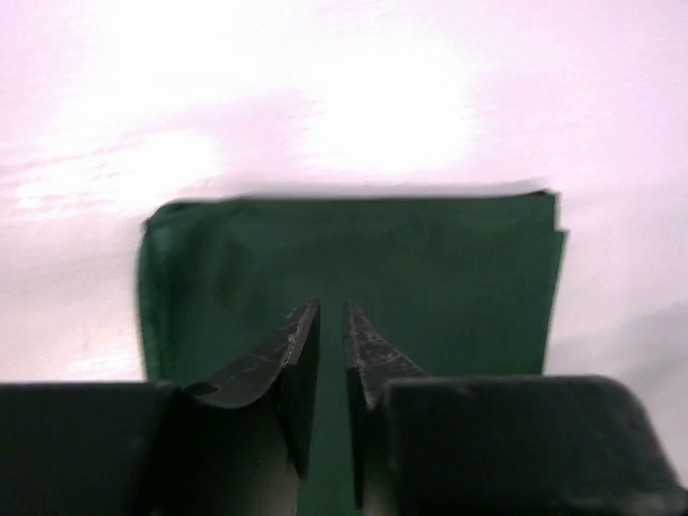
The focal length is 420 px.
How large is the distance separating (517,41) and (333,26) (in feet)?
0.347

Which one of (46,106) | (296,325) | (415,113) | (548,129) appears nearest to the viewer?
(296,325)

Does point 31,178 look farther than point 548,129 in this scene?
No

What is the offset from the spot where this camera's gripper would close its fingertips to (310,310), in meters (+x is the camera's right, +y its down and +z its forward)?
(-0.006, -0.002, -0.016)

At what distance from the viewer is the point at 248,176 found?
220 mm

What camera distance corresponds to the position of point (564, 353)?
29.4cm

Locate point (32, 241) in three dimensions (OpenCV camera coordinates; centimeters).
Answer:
(-15.4, -1.1, 20.4)

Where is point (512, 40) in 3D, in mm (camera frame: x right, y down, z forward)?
(93, -126, 235)

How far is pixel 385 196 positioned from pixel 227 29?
4.54 inches

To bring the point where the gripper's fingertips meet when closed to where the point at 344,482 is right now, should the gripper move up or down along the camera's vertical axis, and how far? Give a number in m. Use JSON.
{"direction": "down", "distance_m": 0.129}

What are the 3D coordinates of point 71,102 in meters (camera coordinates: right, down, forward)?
(-0.129, -0.075, 0.194)

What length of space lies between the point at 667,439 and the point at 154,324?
0.395 metres

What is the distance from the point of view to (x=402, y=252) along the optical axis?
0.247 metres

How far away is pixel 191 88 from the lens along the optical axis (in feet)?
0.670

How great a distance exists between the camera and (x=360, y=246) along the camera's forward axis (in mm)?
240

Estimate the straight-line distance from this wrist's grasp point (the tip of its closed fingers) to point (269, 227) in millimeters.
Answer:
93

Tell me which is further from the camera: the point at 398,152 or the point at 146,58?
the point at 398,152

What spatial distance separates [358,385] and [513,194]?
216 millimetres

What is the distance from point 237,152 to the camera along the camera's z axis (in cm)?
21.6

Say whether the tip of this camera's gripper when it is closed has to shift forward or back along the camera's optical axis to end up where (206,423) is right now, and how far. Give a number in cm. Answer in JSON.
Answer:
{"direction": "back", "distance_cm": 10.5}

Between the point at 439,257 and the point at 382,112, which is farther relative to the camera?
the point at 439,257

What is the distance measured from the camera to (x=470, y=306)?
10.46 inches

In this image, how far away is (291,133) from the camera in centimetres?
22.0

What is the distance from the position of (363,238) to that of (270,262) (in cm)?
5.4

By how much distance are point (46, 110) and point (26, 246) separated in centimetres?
6.6

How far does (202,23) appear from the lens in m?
0.198

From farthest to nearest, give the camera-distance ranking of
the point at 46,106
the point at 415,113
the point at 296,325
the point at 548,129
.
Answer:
1. the point at 548,129
2. the point at 415,113
3. the point at 46,106
4. the point at 296,325
